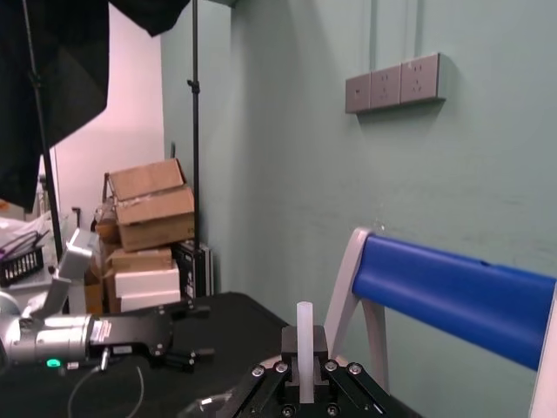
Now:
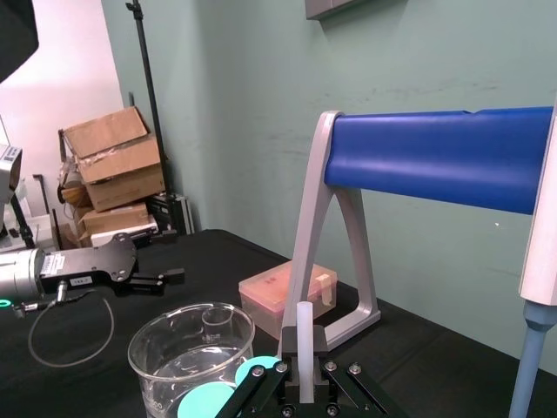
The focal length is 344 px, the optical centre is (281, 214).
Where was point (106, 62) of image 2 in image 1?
[156, 113]
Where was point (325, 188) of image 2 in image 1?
[353, 296]
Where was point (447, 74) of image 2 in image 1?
[472, 182]
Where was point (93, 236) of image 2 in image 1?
[118, 275]
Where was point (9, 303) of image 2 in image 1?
[58, 364]
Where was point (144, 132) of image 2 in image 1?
[180, 182]
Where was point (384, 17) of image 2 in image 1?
[416, 123]
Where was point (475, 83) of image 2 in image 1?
[498, 195]
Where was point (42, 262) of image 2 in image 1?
[92, 328]
